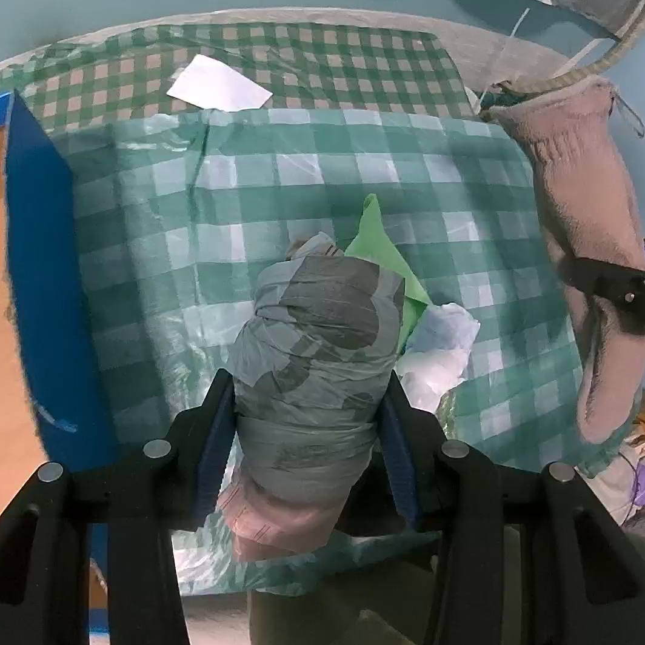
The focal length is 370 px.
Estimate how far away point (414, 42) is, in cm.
77.4
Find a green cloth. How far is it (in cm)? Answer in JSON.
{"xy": [382, 248], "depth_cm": 27.1}
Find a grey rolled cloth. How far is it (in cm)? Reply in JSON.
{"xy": [314, 339], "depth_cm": 9.6}
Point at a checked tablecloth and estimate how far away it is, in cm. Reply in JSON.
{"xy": [294, 188], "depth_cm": 28.8}
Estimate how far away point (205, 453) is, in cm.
7.9
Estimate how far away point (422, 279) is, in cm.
29.4
